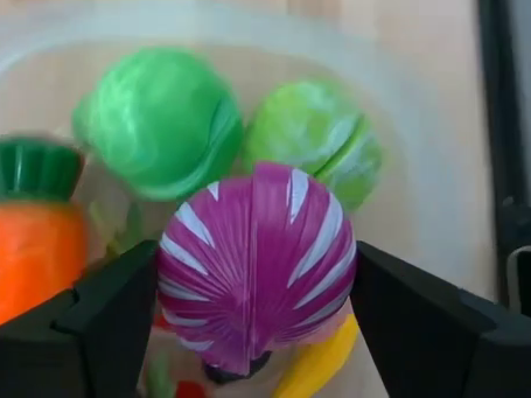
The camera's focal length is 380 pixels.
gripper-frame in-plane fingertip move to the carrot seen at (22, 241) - 0.069 metres left and 0.002 metres up
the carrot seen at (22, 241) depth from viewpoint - 0.114 metres
